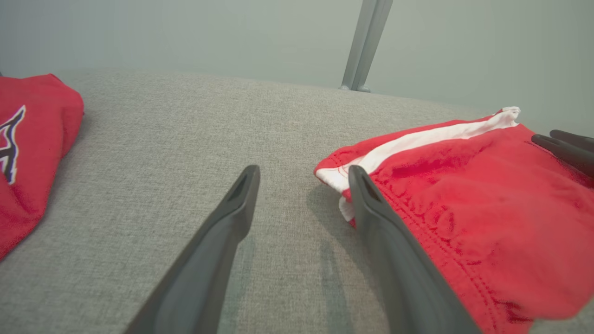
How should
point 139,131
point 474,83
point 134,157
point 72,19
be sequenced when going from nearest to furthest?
point 134,157, point 139,131, point 72,19, point 474,83

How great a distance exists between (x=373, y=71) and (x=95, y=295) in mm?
690

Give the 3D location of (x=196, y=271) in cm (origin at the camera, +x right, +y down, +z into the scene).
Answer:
(-2.7, 3.0, 6.1)

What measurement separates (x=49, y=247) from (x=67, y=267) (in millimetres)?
19

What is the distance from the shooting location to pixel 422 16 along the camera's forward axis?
538 mm

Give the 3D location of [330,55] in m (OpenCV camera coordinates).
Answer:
(0.089, -0.273, 0.590)

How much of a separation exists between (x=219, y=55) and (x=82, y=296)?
593 millimetres

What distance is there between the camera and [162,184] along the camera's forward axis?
0.515 ft

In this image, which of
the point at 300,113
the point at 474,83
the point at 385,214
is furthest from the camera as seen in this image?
the point at 474,83

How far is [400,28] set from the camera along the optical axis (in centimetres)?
55.5

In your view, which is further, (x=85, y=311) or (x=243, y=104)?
(x=243, y=104)

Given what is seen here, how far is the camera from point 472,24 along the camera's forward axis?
546 millimetres

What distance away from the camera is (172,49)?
569 millimetres

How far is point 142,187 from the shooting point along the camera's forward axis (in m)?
0.153

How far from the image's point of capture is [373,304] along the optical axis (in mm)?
119

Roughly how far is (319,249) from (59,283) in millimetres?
138

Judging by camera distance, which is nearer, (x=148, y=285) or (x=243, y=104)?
(x=148, y=285)

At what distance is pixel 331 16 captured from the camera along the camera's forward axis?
20.75 inches

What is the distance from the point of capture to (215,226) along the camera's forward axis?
7.2cm

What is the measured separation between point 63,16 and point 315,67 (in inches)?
24.61

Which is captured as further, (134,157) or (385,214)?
(134,157)

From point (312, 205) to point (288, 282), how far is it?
0.052 meters

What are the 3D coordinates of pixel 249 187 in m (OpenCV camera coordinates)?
(-0.018, 0.011, 0.090)
